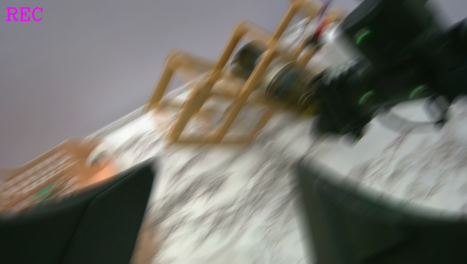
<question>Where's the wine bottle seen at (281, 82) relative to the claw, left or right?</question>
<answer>right</answer>
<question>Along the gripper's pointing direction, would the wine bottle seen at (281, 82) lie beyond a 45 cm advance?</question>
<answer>no</answer>
